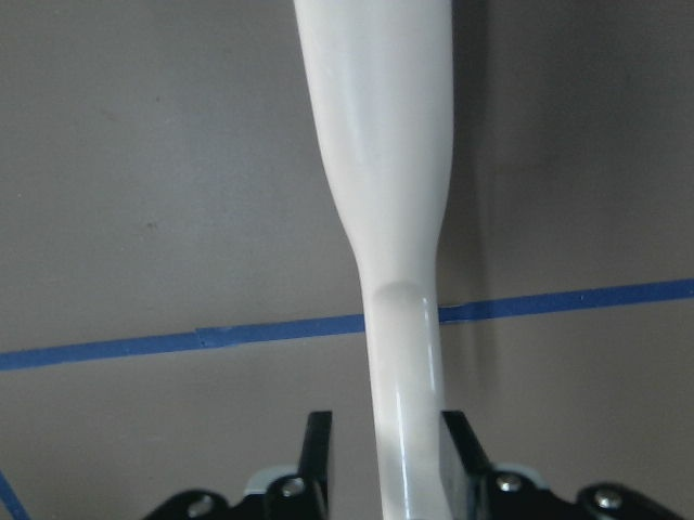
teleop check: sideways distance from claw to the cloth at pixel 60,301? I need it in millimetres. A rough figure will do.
Not found.
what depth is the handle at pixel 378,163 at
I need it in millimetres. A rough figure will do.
About 134 millimeters.
